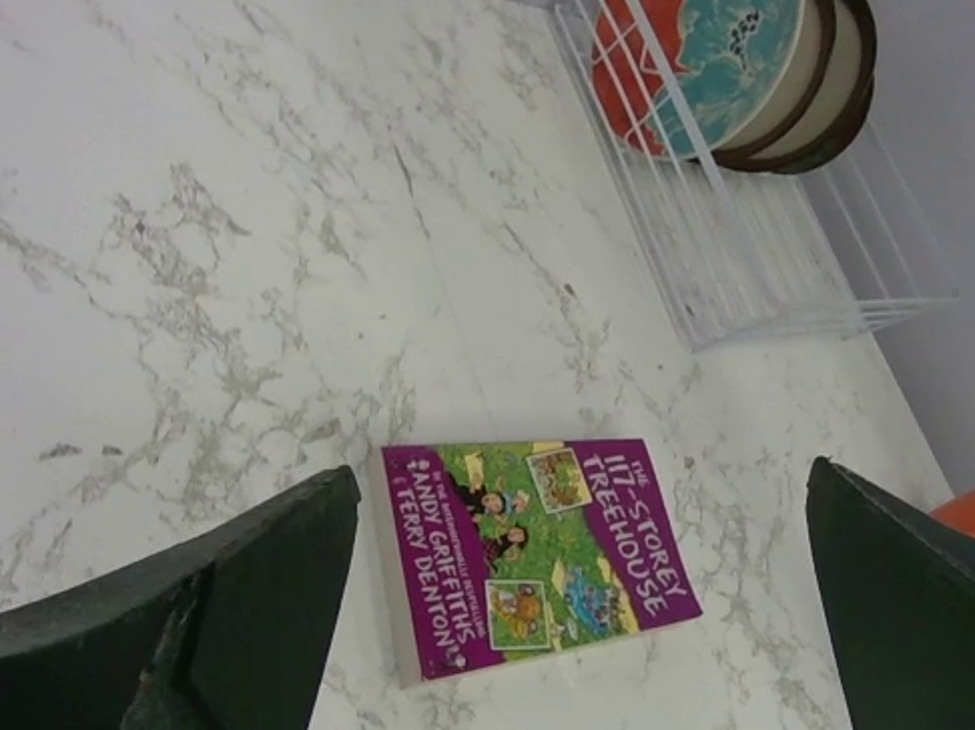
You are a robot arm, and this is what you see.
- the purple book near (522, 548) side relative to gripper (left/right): Left.
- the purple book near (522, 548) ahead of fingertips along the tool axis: 0.138 m.
